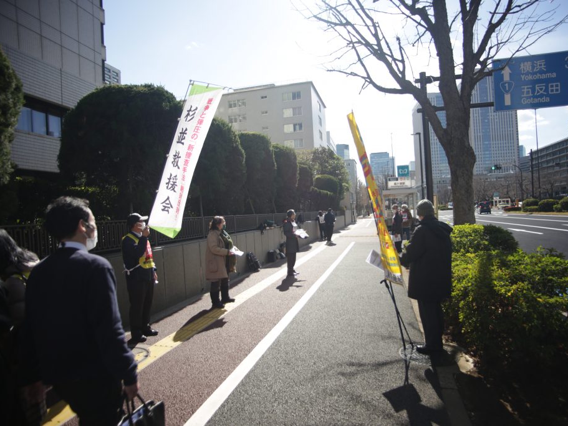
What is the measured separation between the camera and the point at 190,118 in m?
5.64

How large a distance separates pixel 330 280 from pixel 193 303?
3595 millimetres

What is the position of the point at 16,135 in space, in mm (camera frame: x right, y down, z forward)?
(-10762, -3144, 14717)

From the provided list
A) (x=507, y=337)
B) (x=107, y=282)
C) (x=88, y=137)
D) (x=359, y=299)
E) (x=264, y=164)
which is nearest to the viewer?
(x=107, y=282)

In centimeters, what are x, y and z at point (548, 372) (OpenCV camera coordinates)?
(248, 149, 325)

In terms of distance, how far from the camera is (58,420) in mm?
3382

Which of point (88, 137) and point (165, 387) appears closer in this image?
point (165, 387)

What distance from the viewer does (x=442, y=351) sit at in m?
4.18

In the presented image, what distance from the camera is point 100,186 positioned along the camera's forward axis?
1026cm

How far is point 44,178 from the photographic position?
15877 millimetres

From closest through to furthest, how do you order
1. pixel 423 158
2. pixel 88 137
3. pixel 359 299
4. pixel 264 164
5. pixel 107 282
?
pixel 107 282
pixel 359 299
pixel 88 137
pixel 264 164
pixel 423 158

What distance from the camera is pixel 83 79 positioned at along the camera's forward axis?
18829 mm

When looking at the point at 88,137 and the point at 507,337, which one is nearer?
the point at 507,337

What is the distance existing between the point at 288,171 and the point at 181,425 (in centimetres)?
1888

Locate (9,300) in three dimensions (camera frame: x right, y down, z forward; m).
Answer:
(-2.12, 0.68, 2.82)

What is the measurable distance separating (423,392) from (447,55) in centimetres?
694

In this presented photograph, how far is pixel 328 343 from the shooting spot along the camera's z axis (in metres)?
4.78

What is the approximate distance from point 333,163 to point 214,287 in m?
36.7

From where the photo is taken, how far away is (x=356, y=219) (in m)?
57.2

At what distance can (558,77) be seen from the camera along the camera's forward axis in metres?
7.94

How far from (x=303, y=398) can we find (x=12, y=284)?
8.70 feet

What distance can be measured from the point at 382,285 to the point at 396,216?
7.07 metres
